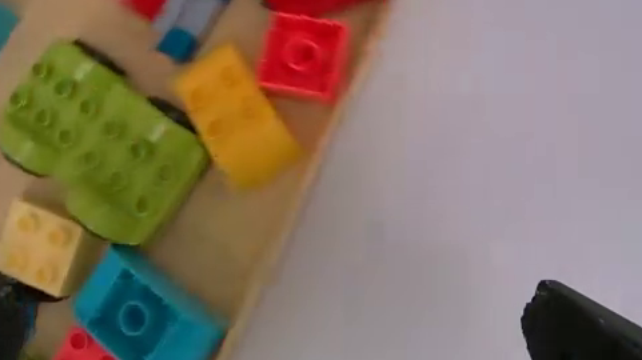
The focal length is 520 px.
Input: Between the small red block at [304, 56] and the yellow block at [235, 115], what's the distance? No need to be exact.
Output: 4 centimetres.
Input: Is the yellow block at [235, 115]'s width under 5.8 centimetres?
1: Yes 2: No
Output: 1
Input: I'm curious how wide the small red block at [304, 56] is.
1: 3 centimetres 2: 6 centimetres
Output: 1
